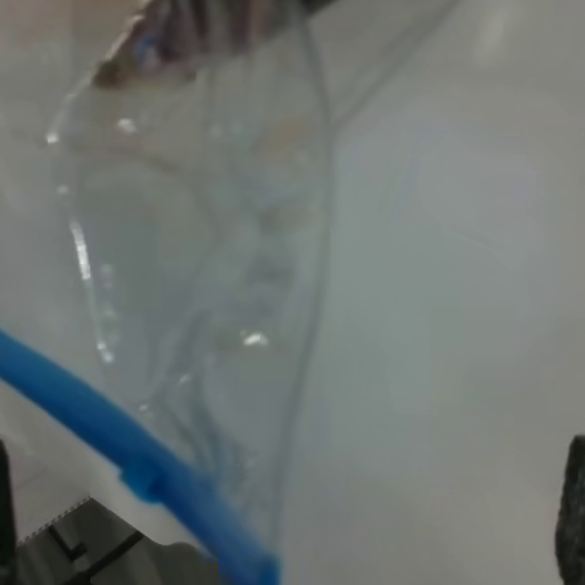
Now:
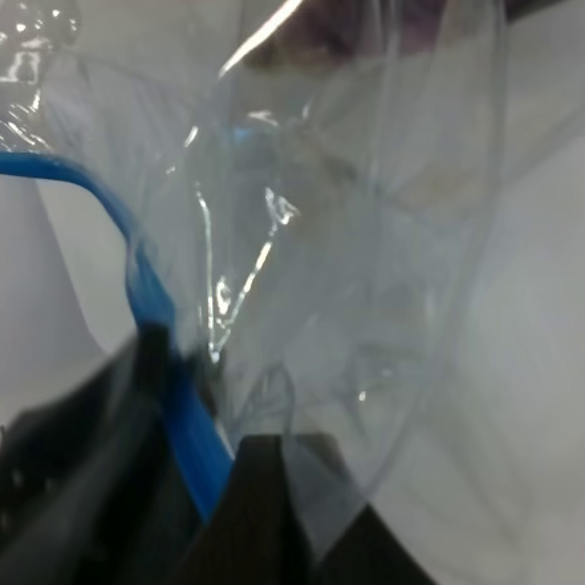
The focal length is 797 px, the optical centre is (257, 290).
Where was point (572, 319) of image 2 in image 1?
[374, 266]
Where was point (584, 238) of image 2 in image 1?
[372, 191]
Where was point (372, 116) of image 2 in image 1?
[192, 115]
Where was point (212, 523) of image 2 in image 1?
on the gripper
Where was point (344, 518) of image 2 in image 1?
on the gripper
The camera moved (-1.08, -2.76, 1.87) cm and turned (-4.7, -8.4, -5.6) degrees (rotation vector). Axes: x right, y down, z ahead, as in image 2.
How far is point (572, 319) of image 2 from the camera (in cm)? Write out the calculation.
Same point in image 1: (374, 266)
Lens distortion: small
Corrected for the turn = (374, 266) rotated by (4.7, 8.4, 5.6) degrees = (503, 216)
Disparity in y = 216 − 319 = -103 px
Pixels from centre = 216 − 290 = -74 px
Depth = (focal length × move down − pixels from centre × move ahead) ÷ disparity = (797 × (-2.76) − (-74) × 1.87) ÷ (-103) = (-2199.72 − (-138.38)) ÷ (-103) = -2061.34 ÷ (-103) = 20.0 cm
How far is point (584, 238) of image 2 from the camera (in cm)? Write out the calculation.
Same point in image 1: (372, 191)
Lens distortion: small
Corrected for the turn = (372, 191) rotated by (4.7, 8.4, 5.6) degrees = (510, 137)
Disparity in y = 137 − 238 = -101 px
Pixels from centre = 137 − 290 = -153 px
Depth = (focal length × move down − pixels from centre × move ahead) ÷ disparity = (797 × (-2.76) − (-153) × 1.87) ÷ (-101) = (-2199.72 − (-286.11)) ÷ (-101) = -1913.61 ÷ (-101) = 18.9 cm
